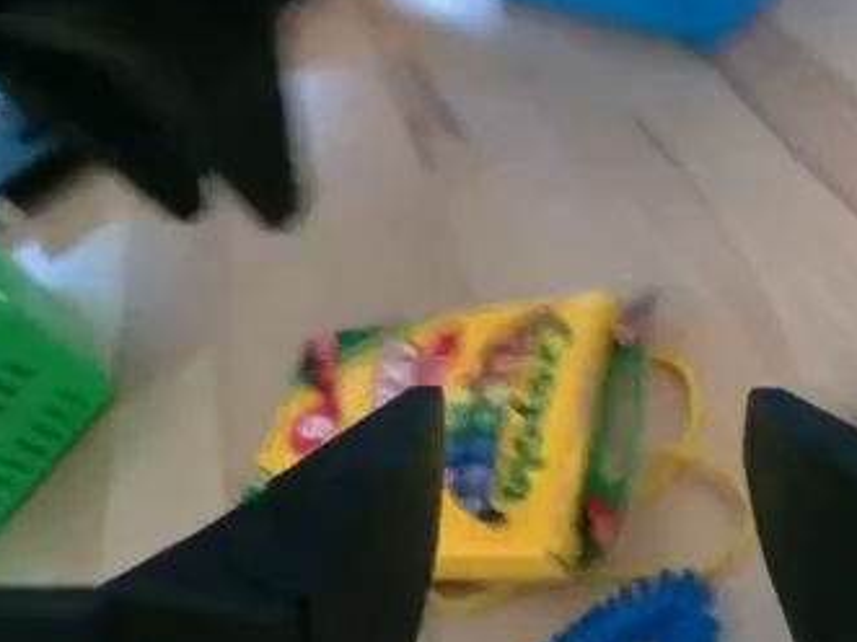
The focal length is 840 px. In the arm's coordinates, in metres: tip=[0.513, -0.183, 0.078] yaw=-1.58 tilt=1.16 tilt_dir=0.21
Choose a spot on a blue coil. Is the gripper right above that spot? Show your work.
Blue coil: at (658, 612)
Going straight down, the gripper lands at: (754, 628)
Error right in the image ≈ -0.016 m
Error up in the image ≈ 0.003 m
Image right, in the arm's axes = (cos(yaw), sin(yaw)) = (cos(-1.58), sin(-1.58)) = (-0.009, -1.000)
Image up, in the arm's axes = (-sin(yaw), cos(yaw)) = (1.000, -0.009)
Move = error right × image right + error up × image up = -0.016 × (-0.009, -1.000) + 0.003 × (1.000, -0.009) = (0.003, 0.016) m
Target = tip + move = (0.513, -0.183) + (0.003, 0.016) = (0.516, -0.167) m
Length of the move = √(0.003² + 0.016²) = 0.016 m
Lined up (within 0.02 m)? 0.016 < 0.02, so yes
